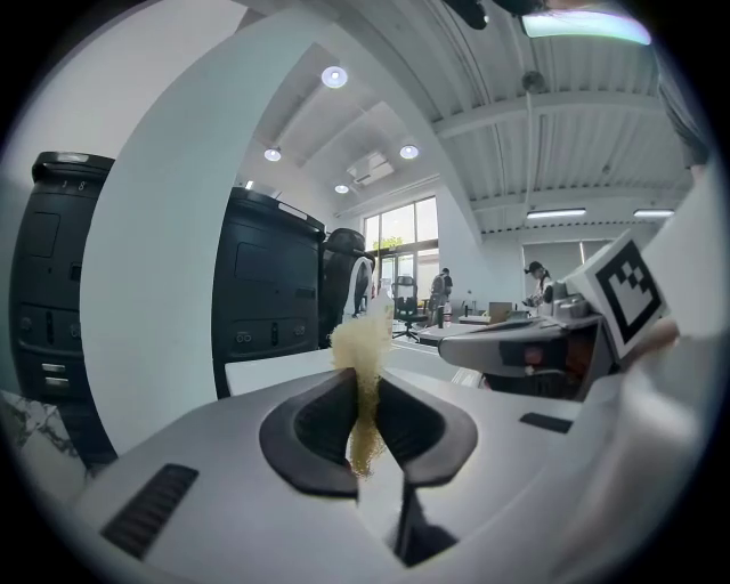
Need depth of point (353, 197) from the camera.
6.18 m
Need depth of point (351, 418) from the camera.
0.09 m
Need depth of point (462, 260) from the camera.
4.23 m
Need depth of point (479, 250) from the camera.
3.97 m
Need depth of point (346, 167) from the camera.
4.94 m
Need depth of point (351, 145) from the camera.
4.07 m
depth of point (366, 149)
4.21 m
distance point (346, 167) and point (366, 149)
0.98 m
